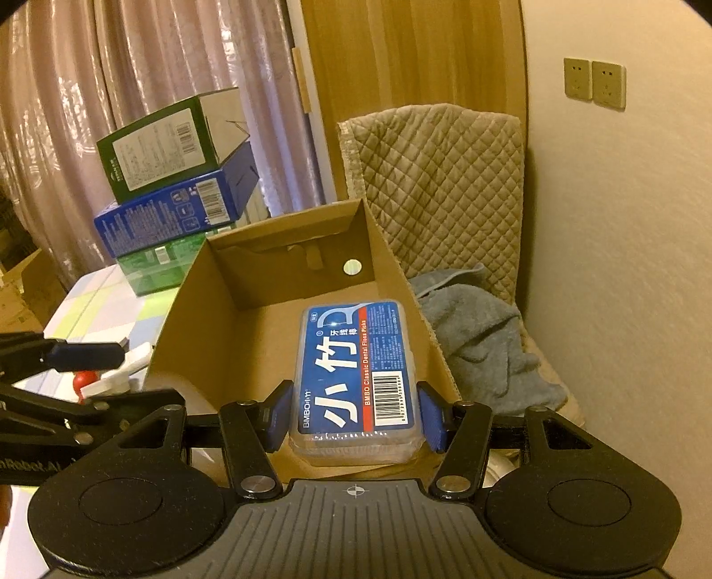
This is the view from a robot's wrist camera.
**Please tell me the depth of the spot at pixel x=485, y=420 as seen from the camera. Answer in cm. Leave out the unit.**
8.3

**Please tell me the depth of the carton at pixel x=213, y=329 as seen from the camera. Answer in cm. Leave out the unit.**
36.8

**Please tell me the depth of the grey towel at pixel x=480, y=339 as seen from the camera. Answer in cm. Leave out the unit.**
66.6

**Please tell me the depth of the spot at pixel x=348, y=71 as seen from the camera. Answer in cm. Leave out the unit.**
54.7

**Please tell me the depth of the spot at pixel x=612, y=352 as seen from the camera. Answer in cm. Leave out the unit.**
56.9

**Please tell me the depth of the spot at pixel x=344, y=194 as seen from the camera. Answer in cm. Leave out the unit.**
71.8

